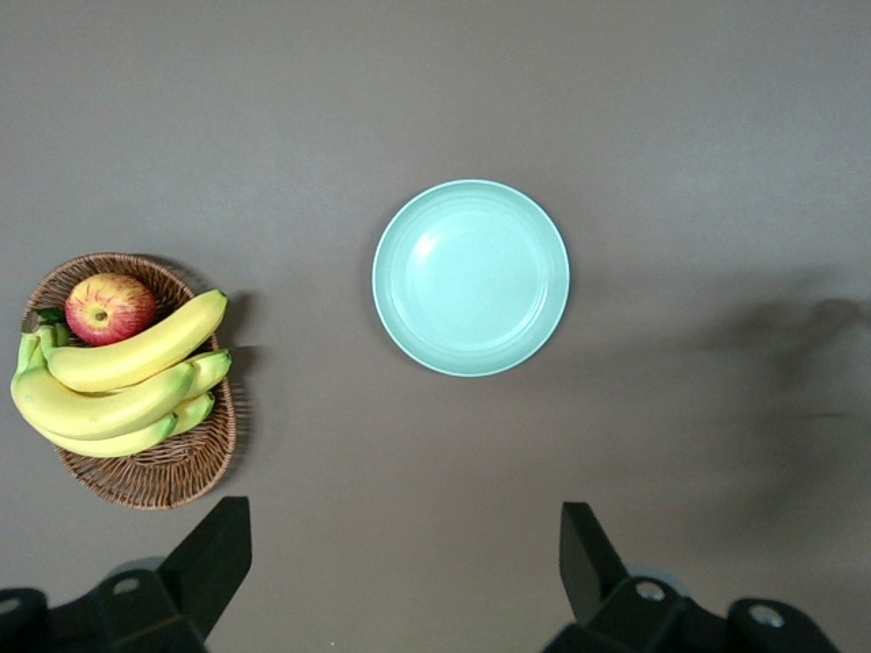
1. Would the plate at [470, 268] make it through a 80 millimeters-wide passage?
No
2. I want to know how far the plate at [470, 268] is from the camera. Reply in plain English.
Depth: 548 millimeters.
